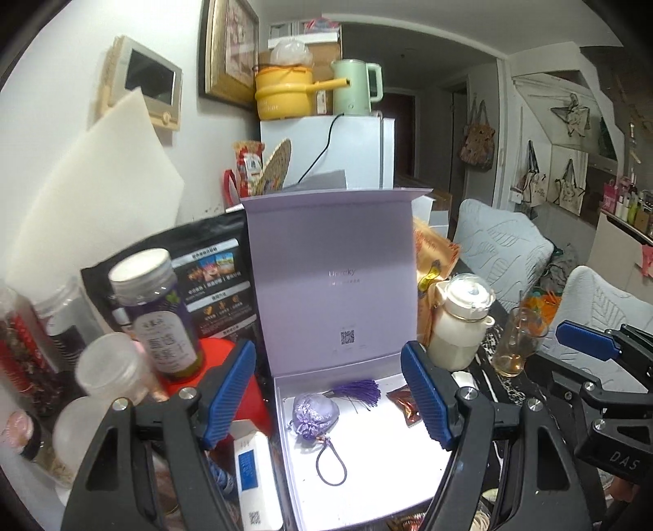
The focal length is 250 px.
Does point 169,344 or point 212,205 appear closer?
point 169,344

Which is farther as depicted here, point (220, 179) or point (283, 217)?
point (220, 179)

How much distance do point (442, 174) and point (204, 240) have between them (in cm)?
332.9

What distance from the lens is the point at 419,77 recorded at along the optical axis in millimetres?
2135

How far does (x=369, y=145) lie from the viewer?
842 millimetres

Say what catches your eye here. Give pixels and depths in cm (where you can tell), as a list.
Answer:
- white carton [253, 470]: 18.4 cm
- small red packet [406, 404]: 32.2 cm
- purple tassel [359, 390]: 35.3 cm
- red container [216, 360]
- purple embroidered sachet [315, 413]: 29.8 cm
- lavender gift box [433, 486]

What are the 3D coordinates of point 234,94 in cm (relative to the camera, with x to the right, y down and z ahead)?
(-28.8, -57.9, 60.4)

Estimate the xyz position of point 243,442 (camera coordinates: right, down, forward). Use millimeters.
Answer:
(-88, 179, 216)

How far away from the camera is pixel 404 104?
2964 millimetres

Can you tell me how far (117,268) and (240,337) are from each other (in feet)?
0.62

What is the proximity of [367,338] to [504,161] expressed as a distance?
6.240 ft

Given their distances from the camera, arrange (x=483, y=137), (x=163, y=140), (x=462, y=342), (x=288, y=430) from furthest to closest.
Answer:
(x=483, y=137) → (x=163, y=140) → (x=462, y=342) → (x=288, y=430)

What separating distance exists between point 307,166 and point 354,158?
0.596ft

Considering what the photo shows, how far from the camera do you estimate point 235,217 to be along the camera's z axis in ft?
0.94

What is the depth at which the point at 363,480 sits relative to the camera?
0.766 ft

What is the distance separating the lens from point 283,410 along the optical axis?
0.33m

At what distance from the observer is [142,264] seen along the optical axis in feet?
0.53

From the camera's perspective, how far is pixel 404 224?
13.02 inches
